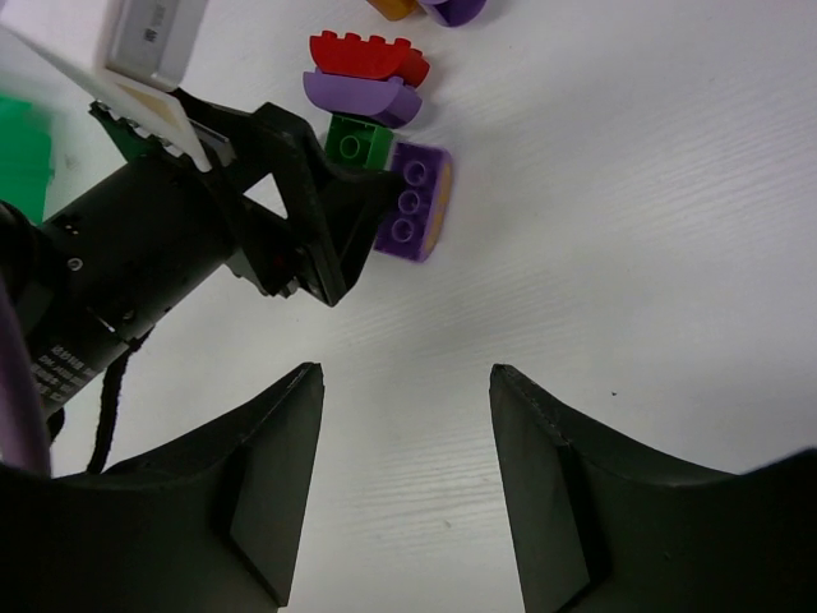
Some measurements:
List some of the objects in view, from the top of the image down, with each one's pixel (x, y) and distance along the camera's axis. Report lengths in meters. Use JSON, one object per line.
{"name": "red toy block", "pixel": [373, 59], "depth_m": 0.270}
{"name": "purple toy block", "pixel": [392, 104], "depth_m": 0.270}

